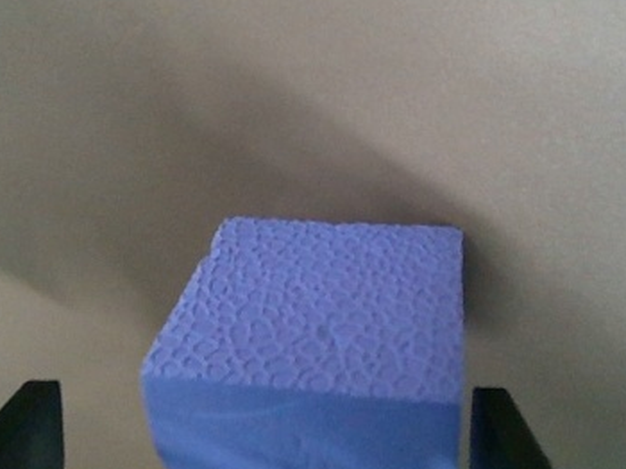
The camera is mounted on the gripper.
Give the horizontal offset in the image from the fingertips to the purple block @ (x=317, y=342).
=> Right 1.1 centimeters.
